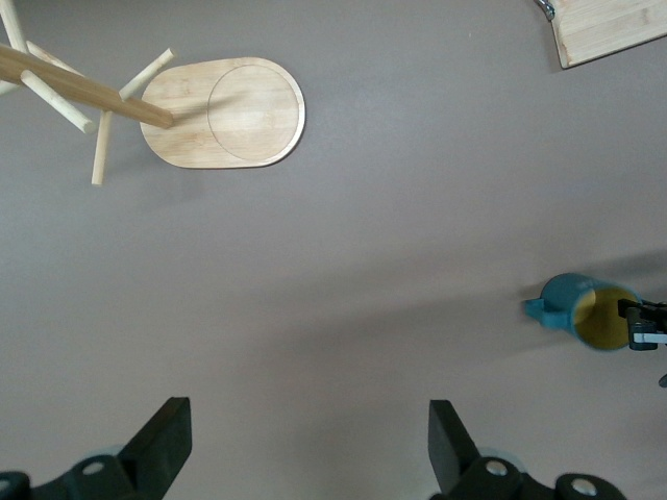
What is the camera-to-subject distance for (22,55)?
11.36 inches

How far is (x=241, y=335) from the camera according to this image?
1.906 ft

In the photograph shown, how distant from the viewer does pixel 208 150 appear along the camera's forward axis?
532mm

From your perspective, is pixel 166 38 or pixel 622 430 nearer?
pixel 166 38

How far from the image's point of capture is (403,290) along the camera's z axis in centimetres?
56.0

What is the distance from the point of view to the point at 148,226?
1.837 ft

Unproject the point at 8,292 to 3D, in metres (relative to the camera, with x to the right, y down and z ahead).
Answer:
(-0.478, 0.055, 0.584)

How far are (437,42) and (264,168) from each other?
0.893ft

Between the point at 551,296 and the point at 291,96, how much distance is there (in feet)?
1.40

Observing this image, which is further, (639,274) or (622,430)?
(622,430)

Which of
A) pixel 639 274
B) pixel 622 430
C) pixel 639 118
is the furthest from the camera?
pixel 622 430

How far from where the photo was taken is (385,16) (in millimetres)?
502

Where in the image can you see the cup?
(579, 310)

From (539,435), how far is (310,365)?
35.3 cm

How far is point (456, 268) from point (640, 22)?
0.36m

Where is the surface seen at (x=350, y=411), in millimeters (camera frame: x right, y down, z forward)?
(21, 232, 594)

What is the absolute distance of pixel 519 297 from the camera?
55.5 cm

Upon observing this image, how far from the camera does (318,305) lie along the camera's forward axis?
569 mm
